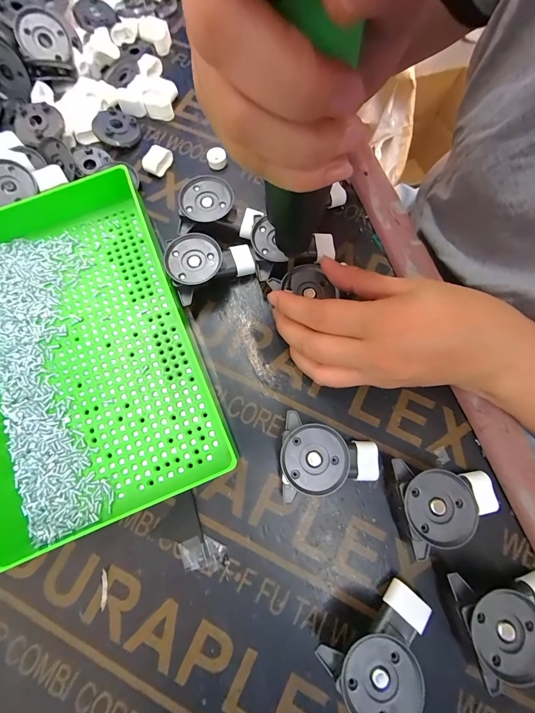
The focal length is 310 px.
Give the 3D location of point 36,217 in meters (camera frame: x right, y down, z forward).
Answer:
(-0.187, -0.112, 0.249)

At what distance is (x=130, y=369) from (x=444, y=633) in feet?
0.897

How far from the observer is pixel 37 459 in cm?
20.5

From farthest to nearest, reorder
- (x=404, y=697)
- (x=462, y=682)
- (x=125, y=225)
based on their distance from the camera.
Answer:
(x=125, y=225)
(x=462, y=682)
(x=404, y=697)

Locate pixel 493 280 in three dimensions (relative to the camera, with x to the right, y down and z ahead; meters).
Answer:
(0.169, -0.056, 0.228)

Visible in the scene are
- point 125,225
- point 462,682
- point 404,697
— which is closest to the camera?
point 404,697

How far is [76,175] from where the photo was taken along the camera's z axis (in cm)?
27.3

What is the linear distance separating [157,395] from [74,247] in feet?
0.477

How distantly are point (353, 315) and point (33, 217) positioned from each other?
26.3 centimetres

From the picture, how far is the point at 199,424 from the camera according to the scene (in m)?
0.214

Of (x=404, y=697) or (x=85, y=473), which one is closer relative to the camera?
(x=404, y=697)

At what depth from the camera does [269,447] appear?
0.221m

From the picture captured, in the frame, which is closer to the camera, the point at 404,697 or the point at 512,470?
the point at 404,697

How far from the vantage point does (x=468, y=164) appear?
0.220 m

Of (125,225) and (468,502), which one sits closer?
(468,502)

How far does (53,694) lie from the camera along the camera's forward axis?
186 mm

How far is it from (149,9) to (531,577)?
59.0 cm

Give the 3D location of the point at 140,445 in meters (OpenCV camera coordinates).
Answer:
(-0.088, 0.062, 0.210)

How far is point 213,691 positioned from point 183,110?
0.468m

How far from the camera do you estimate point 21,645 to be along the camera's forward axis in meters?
0.192

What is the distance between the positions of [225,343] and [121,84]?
0.290 m

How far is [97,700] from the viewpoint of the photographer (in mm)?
184

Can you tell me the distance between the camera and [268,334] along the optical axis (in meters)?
0.243
